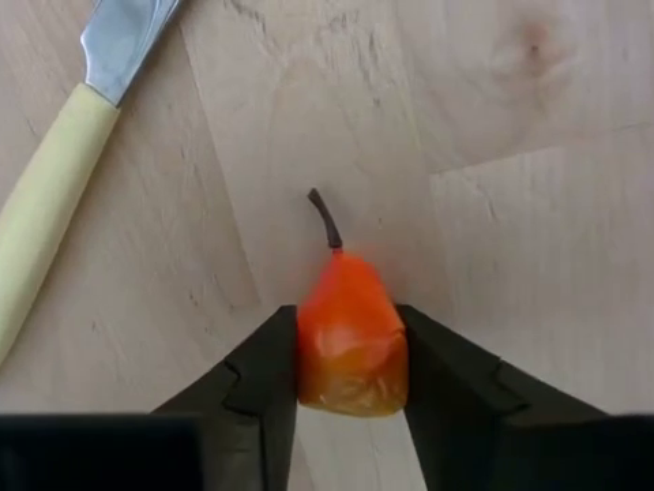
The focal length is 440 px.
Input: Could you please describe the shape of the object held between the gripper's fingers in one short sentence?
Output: It is pear-shaped, narrow at the top and wider at the bottom.
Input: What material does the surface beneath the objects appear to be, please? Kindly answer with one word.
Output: Wood
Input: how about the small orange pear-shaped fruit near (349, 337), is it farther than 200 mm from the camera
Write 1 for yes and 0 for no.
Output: 0
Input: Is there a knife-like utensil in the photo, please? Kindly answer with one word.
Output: Yes
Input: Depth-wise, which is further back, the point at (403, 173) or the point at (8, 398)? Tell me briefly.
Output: The point at (8, 398) is farther.
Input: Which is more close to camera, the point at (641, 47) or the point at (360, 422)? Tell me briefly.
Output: The point at (641, 47) is the nearer one.
